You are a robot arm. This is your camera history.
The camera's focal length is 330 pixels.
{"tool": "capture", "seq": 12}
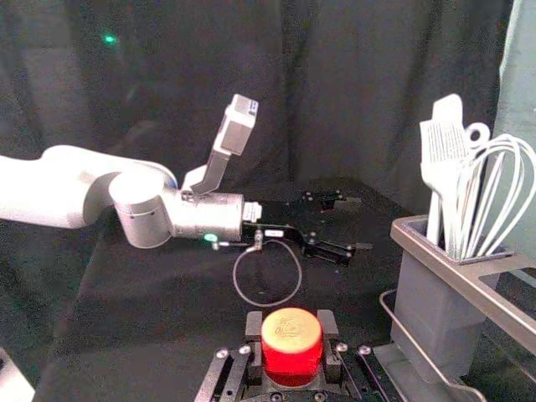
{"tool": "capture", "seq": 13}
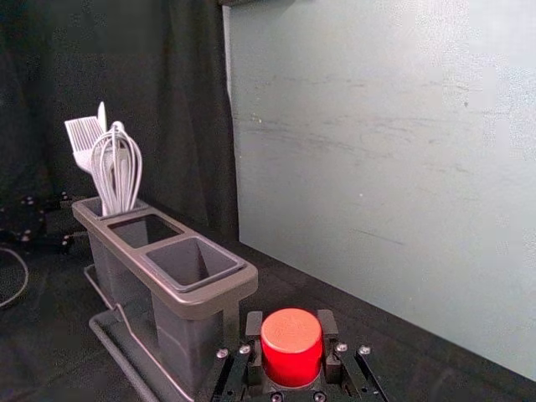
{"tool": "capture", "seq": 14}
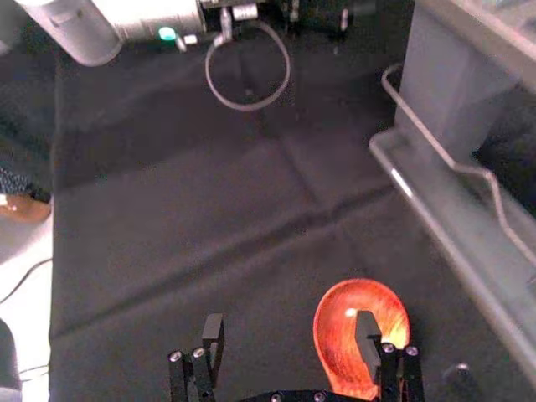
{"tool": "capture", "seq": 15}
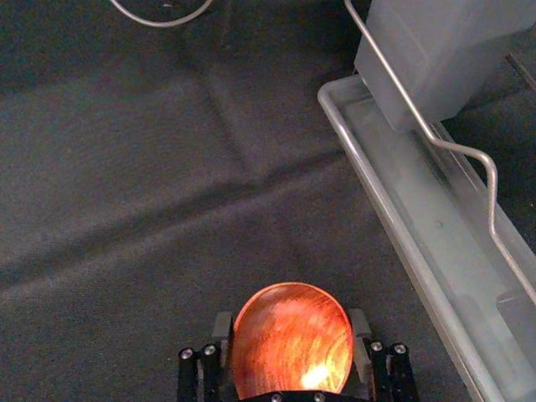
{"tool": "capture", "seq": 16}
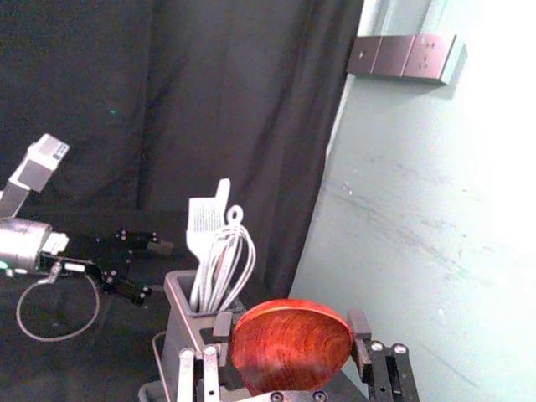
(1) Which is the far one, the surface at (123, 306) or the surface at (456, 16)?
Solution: the surface at (456, 16)
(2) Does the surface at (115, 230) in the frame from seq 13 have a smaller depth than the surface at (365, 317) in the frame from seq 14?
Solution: no
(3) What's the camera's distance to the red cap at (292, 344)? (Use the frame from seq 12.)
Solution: about 13.4 cm
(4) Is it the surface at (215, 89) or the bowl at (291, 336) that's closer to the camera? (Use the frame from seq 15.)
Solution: the bowl at (291, 336)
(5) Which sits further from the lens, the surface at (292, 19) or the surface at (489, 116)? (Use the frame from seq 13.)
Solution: the surface at (292, 19)
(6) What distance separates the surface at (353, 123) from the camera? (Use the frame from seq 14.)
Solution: about 33.8 cm
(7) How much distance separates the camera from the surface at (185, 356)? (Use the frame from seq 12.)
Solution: about 34.7 cm
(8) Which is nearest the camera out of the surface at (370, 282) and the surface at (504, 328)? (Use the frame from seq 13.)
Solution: the surface at (504, 328)
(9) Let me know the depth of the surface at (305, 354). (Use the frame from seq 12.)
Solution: about 13.2 cm
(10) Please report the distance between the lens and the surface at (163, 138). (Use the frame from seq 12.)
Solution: about 74.4 cm
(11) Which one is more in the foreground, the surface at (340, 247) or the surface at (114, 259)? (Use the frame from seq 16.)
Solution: the surface at (114, 259)
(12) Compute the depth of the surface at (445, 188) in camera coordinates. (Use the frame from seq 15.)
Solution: about 21.1 cm
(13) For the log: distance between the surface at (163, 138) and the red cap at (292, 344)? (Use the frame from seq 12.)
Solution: about 68.7 cm
